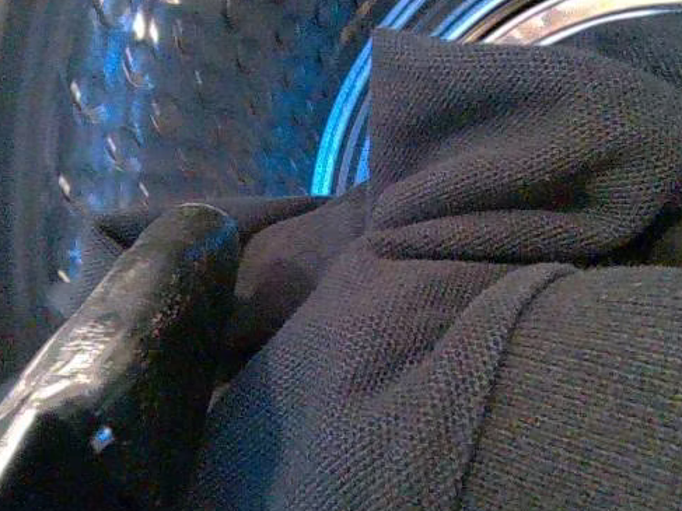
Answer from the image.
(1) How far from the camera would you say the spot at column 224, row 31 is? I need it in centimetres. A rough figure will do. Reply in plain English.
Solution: The spot at column 224, row 31 has a depth from the camera of 39 centimetres.
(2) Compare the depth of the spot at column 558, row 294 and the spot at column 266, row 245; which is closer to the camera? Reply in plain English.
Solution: Between the spot at column 558, row 294 and the spot at column 266, row 245, the one that comes first in depth is the spot at column 558, row 294.
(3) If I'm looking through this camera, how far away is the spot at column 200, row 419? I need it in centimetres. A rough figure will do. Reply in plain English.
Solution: From where the picture was taken, the spot at column 200, row 419 is about 8 centimetres away.
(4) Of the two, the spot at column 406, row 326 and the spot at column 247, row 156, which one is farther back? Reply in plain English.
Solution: Between the spot at column 247, row 156 and the spot at column 406, row 326, the one that lies farther from the camera is the spot at column 247, row 156.
